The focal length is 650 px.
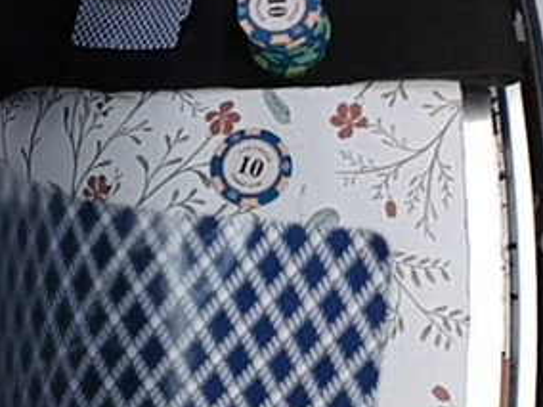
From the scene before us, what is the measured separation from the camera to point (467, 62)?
12.31 inches

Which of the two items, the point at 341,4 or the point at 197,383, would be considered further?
the point at 341,4

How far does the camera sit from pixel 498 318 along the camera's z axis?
304 millimetres

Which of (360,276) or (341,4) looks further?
(341,4)

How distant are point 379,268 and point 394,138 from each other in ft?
0.87

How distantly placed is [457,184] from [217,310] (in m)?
0.27

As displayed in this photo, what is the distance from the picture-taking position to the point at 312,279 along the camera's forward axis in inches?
2.13

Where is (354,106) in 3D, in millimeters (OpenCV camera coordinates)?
(42, -48, 321)

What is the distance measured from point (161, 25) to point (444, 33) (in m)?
0.15

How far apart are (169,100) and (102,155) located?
4.5cm

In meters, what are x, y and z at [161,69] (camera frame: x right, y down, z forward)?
(-0.057, -0.070, 0.334)

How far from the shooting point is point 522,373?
11.61 inches

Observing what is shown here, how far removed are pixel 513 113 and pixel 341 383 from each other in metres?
0.31

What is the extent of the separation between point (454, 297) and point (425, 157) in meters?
0.07

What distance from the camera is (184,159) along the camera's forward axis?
32.4cm

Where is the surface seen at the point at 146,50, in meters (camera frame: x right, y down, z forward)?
(-0.066, -0.082, 0.338)

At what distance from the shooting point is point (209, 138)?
12.81 inches

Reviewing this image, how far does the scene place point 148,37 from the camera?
339mm

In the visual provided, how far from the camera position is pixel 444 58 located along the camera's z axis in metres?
0.32

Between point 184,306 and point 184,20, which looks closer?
point 184,306

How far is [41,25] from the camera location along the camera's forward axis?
35.2 cm
